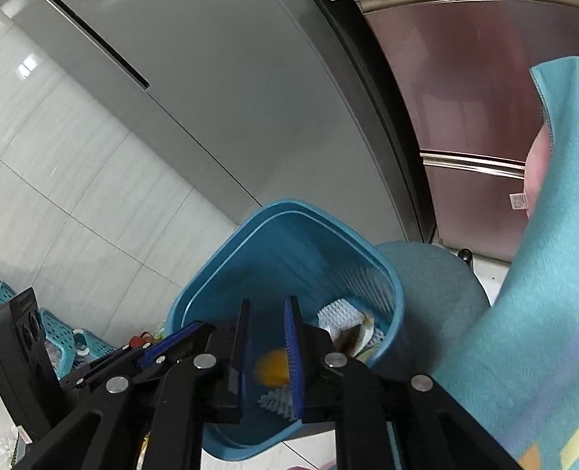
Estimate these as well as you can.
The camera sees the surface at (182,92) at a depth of 56.6 cm.
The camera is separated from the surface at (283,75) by 40.3 cm.
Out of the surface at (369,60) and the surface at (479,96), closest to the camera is the surface at (479,96).
